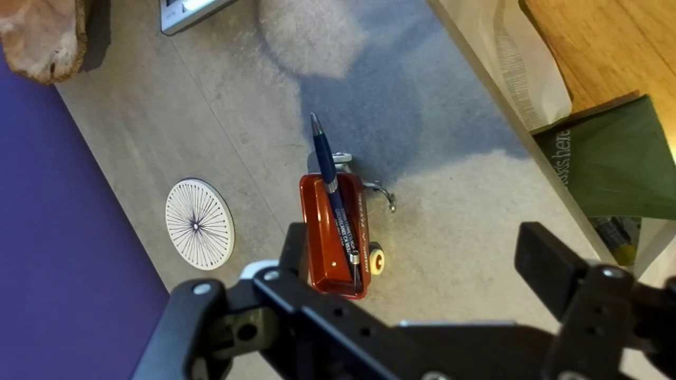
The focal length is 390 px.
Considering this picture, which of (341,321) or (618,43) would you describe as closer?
(341,321)

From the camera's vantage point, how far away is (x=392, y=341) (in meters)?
0.080

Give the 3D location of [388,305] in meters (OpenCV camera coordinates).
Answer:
(0.042, 0.099, 0.337)

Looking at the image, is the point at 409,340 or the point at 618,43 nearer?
the point at 409,340

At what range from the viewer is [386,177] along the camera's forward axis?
0.313m

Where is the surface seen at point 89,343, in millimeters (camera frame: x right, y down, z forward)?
(-268, 161, 413)

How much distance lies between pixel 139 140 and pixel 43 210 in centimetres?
13.1

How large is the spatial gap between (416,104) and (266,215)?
0.608 ft

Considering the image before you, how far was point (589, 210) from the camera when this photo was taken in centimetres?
53.0

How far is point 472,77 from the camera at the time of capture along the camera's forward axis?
26.6cm

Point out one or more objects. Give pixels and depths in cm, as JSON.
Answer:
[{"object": "red toy wagon", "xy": [322, 238], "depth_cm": 31.1}]

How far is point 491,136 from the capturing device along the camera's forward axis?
26.7cm

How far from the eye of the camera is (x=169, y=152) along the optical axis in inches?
17.40

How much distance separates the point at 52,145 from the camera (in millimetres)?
493

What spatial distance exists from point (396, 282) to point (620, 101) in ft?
2.603

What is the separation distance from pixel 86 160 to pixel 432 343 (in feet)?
1.851

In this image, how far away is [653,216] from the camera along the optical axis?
0.472 metres

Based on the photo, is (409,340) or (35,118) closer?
(409,340)
